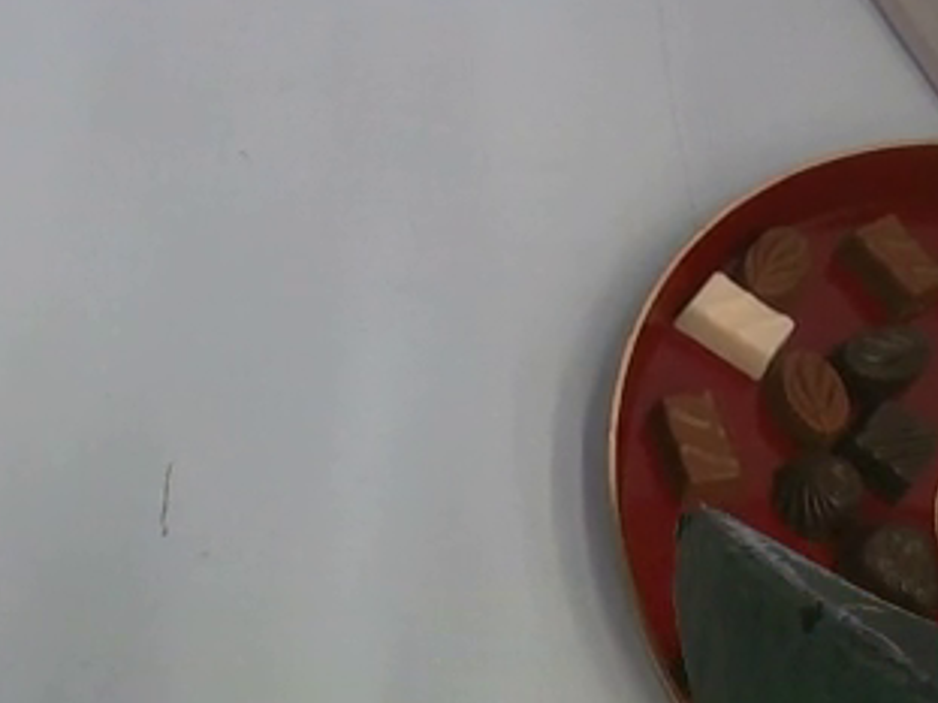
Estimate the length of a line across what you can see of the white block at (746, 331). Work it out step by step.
Real size: about 3.4 cm
Opposite edges: (694, 297), (777, 352)
Apparent size = sqrt((777 - 694)^2 + (352 - 297)^2) = 100 px
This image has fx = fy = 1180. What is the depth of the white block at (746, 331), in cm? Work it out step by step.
Depth = focal length * real size / apparent size = 1180 * 3.4 / 100 = 40.1 cm
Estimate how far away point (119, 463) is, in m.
0.39
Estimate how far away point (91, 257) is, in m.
0.43
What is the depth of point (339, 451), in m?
0.40
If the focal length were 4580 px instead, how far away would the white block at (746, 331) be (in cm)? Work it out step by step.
Depth = focal length * real size / apparent size = 4580 * 3.4 / 100 = 155.7 cm
